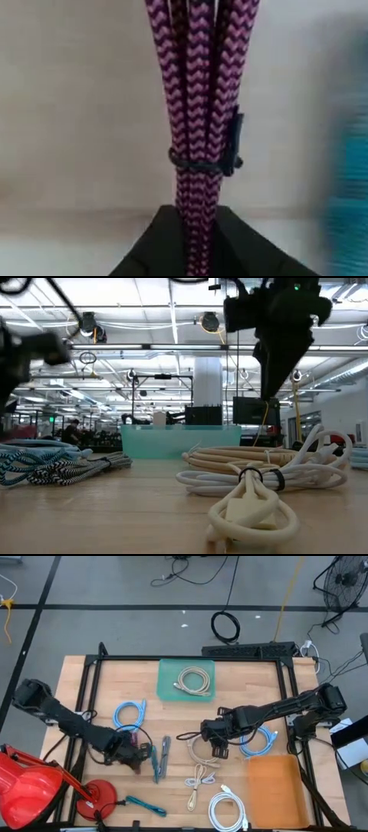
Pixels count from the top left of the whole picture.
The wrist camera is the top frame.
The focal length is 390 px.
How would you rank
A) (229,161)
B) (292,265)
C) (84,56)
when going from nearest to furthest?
1. (292,265)
2. (229,161)
3. (84,56)

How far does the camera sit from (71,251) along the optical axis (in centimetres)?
13.8

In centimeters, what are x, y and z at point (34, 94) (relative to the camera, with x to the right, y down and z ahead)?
(-4.5, -1.3, 11.5)

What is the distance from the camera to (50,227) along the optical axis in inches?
5.21

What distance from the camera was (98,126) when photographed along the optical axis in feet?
0.408

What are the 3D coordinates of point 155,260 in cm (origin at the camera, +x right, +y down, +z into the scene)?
(-0.5, 2.3, 7.2)

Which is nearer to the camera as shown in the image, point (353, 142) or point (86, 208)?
point (86, 208)

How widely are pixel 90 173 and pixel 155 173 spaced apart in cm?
2.3

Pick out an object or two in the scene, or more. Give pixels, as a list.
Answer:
- magenta cable (198,111)

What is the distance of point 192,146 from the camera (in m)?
0.090

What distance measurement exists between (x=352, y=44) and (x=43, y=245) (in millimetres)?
129

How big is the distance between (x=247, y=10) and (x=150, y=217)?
0.279ft

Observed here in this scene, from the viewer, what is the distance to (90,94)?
4.72 inches

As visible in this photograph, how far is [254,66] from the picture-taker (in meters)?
0.132

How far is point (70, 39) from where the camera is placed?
0.368 feet

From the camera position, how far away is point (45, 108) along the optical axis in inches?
4.62

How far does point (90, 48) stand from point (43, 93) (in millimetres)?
20

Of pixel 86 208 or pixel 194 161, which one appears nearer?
pixel 194 161
